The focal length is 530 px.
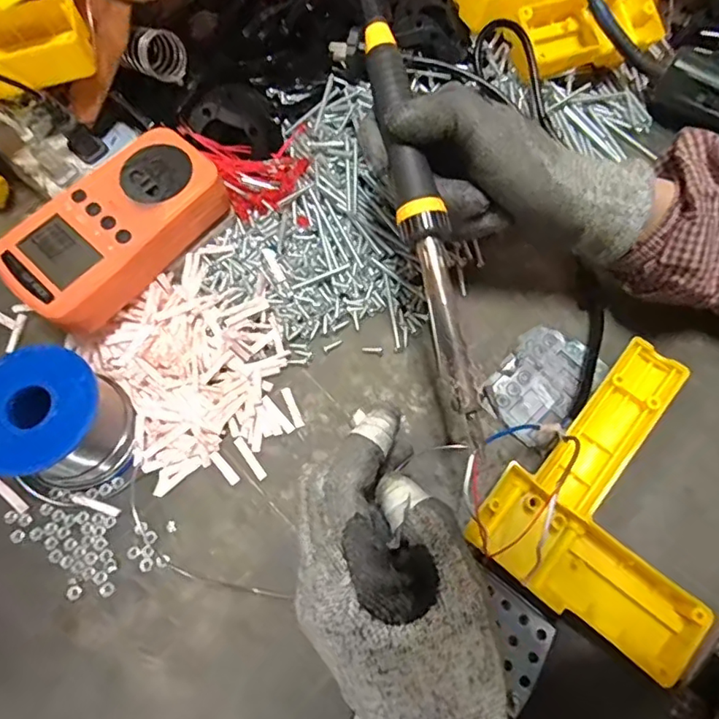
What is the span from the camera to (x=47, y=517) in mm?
312

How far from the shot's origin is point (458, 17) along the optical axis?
0.394m

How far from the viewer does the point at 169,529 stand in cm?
31.0

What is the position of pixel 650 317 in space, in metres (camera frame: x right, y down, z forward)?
(0.191, -0.028, 0.343)

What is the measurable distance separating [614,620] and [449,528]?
5.41 inches

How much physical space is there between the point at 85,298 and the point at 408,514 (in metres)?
0.206

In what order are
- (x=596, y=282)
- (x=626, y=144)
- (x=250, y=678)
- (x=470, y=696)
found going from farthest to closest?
1. (x=626, y=144)
2. (x=596, y=282)
3. (x=250, y=678)
4. (x=470, y=696)

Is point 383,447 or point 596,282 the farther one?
point 596,282

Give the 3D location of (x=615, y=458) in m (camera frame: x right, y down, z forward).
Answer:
(0.138, 0.053, 0.287)

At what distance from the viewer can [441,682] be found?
193 mm

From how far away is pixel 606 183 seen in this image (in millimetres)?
257

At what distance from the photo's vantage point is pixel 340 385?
33.8cm

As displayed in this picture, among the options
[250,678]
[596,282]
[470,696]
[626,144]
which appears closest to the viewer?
[470,696]

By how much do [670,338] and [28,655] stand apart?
41.3 centimetres

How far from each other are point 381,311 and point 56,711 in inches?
10.87

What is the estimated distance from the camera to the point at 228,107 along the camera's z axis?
355 mm

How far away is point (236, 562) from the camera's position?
12.09 inches

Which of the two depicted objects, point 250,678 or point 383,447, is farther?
point 250,678

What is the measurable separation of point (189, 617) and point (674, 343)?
1.089ft

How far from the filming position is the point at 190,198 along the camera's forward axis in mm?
312

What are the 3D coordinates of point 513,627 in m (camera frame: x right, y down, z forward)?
(0.075, 0.129, 0.262)

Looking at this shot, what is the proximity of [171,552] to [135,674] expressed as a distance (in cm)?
6.0

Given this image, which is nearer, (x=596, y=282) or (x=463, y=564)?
(x=463, y=564)
